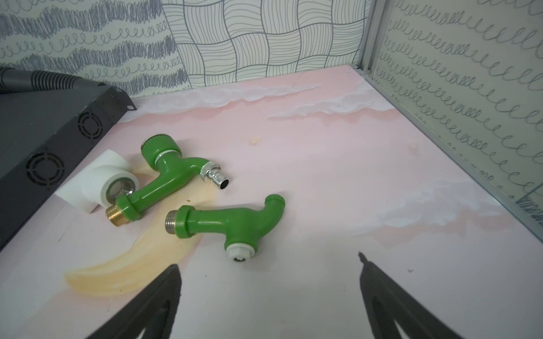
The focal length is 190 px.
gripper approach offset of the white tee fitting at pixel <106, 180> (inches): 3.8
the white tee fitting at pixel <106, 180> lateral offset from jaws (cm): 16.0 left
